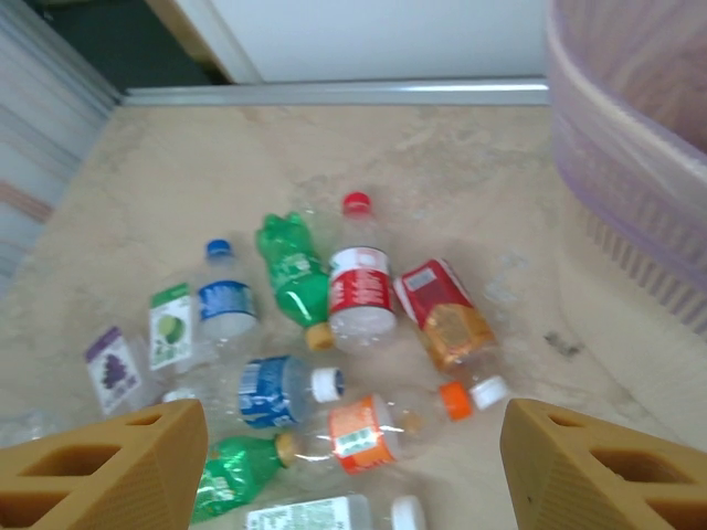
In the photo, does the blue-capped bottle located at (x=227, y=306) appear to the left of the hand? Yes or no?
yes
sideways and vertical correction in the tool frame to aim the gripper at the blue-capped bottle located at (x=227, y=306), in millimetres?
left 135 mm, then down 175 mm
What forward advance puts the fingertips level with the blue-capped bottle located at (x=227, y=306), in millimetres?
318 mm
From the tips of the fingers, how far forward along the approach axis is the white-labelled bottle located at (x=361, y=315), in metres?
0.256 m
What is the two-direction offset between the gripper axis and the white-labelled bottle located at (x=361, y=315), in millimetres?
right 6 mm, then down 143 mm
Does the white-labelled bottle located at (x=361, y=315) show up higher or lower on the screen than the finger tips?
higher
